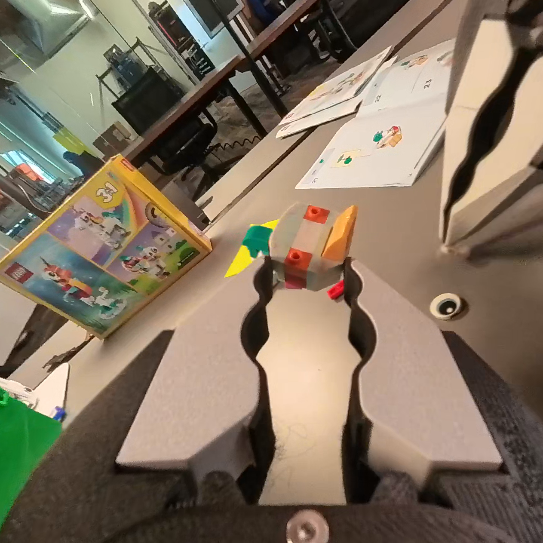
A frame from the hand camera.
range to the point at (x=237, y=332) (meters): 0.094
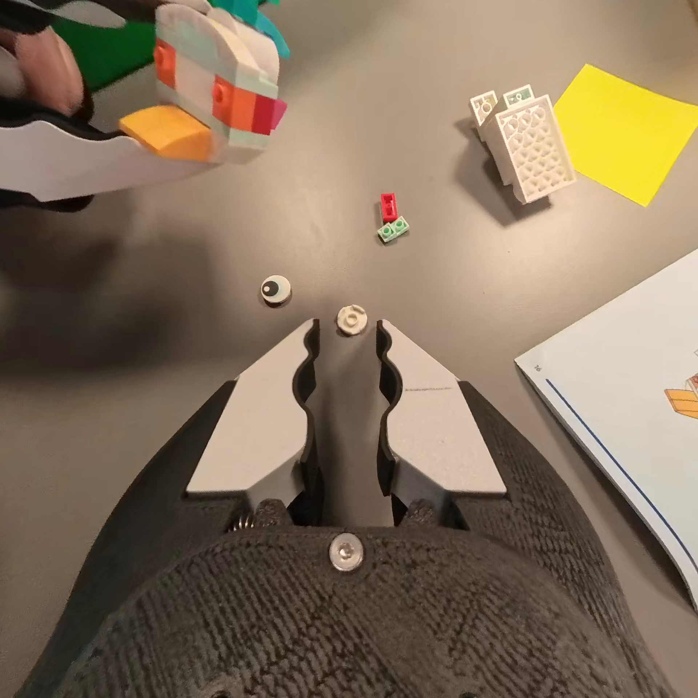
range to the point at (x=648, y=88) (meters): 0.185
